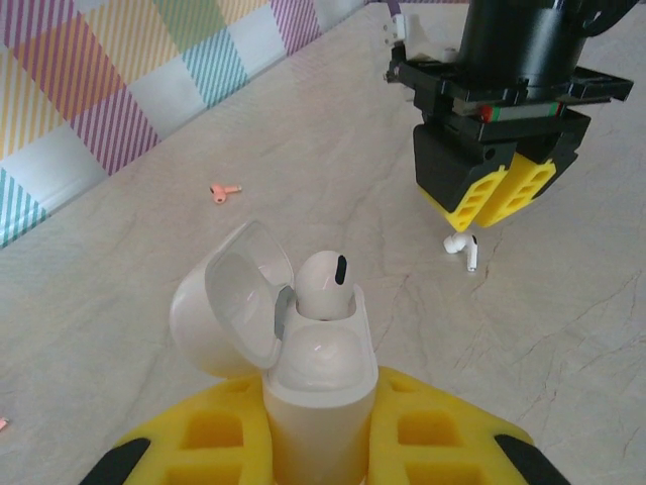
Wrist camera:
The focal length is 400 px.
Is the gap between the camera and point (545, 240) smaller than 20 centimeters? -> No.
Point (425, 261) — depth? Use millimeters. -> About 294 millimeters.
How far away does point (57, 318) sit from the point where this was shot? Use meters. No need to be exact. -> About 0.36 meters.
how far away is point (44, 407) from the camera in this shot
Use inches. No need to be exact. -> About 12 inches.
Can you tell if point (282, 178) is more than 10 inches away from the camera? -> Yes.
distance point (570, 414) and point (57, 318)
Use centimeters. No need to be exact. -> About 40 centimeters.
